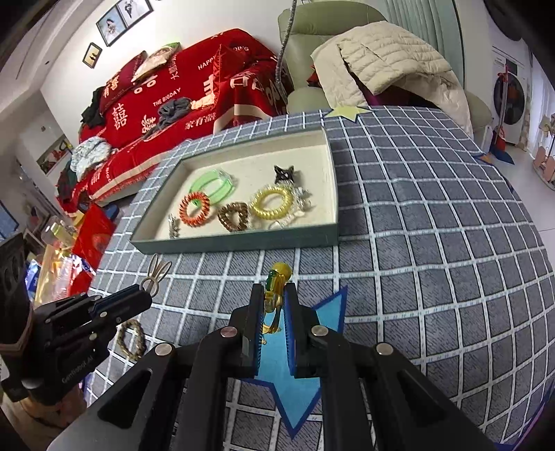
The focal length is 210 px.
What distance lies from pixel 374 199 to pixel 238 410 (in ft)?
0.870

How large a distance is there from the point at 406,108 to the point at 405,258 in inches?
16.63

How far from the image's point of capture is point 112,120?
1.487m

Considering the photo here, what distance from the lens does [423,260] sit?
171 mm

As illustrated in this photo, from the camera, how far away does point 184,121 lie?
3.517 feet

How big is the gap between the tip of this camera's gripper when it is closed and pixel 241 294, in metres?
0.090

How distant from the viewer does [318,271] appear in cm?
20.2

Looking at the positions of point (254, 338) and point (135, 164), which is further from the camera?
point (135, 164)

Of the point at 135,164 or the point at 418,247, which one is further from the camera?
the point at 135,164

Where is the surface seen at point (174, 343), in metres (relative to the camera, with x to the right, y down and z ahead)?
(-0.104, 0.115, 0.193)

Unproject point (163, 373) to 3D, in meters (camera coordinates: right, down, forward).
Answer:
(-0.035, 0.045, 0.053)

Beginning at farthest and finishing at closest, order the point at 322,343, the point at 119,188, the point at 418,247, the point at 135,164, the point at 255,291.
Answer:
1. the point at 119,188
2. the point at 135,164
3. the point at 418,247
4. the point at 255,291
5. the point at 322,343

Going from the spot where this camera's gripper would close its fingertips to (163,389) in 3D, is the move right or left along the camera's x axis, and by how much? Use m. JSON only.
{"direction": "left", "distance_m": 0.035}

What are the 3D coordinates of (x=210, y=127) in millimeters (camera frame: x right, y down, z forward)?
(-323, -575, 989)

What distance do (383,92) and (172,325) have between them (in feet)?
2.538

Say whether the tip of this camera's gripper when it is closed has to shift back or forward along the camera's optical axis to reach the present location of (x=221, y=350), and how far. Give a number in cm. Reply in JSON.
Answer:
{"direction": "back", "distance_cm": 6.0}

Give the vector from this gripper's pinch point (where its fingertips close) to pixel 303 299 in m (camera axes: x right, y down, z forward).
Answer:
(0.028, 0.021, 0.060)

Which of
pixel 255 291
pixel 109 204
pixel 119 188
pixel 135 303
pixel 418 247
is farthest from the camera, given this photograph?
pixel 109 204

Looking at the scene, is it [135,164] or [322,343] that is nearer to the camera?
[322,343]

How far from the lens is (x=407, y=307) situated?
0.152 metres

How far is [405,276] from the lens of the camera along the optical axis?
170 mm

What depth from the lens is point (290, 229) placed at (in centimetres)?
19.9

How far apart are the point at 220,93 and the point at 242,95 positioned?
12.0 centimetres

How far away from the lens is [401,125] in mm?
321

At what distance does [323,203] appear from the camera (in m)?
0.252

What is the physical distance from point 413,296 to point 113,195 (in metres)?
2.095

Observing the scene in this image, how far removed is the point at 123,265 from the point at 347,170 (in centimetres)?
38.8
